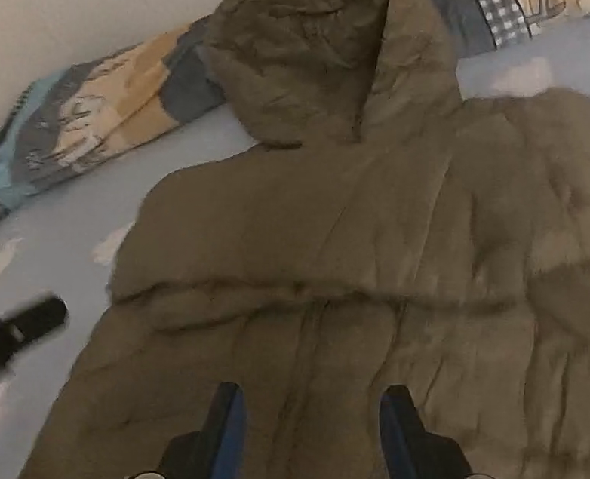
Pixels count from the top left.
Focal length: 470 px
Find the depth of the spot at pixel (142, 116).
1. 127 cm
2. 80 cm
2. 80 cm
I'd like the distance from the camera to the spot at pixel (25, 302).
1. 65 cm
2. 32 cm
1. 65 cm
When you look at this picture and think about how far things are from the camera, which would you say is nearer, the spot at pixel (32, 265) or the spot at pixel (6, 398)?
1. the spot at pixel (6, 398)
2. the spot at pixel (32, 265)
1. the spot at pixel (6, 398)
